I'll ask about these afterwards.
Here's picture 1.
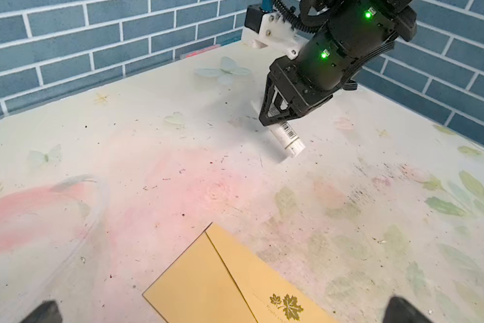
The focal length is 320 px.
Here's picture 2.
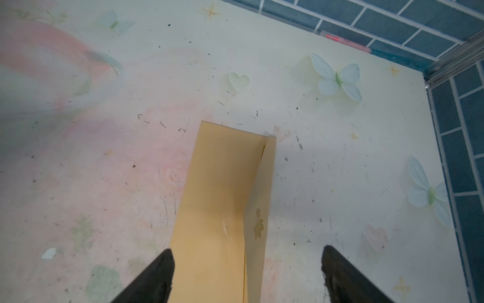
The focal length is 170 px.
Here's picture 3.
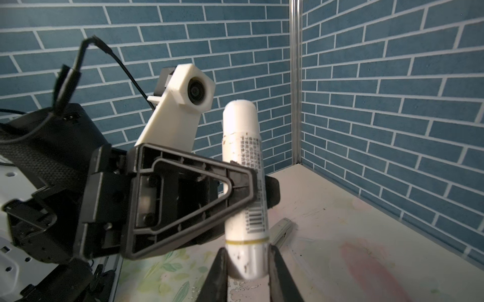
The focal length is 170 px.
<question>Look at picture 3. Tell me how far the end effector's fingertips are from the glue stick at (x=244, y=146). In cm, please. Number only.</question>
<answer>5.7</answer>
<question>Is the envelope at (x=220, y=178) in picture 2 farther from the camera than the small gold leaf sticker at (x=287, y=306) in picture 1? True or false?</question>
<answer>false</answer>
